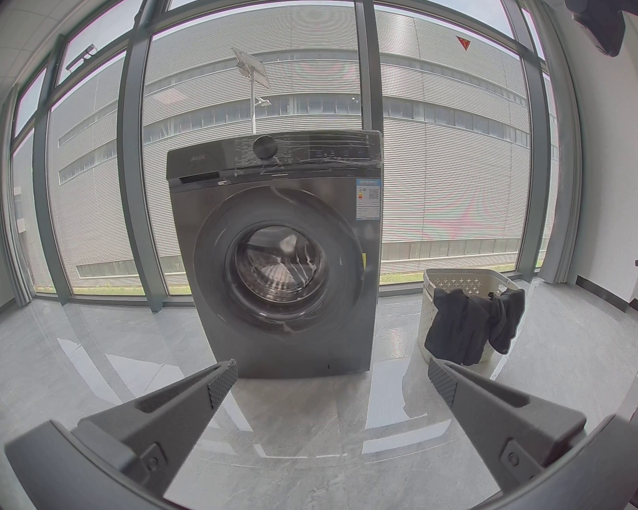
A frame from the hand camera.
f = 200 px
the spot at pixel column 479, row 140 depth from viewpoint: 104.7 centimetres
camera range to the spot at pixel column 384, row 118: 101.1 centimetres
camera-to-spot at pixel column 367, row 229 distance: 54.0 centimetres
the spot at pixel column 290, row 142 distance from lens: 46.4 centimetres
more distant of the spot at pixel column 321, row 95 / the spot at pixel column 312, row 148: The spot at pixel column 321, row 95
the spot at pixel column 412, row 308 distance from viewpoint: 113.7 centimetres
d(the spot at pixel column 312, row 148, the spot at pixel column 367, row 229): 25.4 centimetres
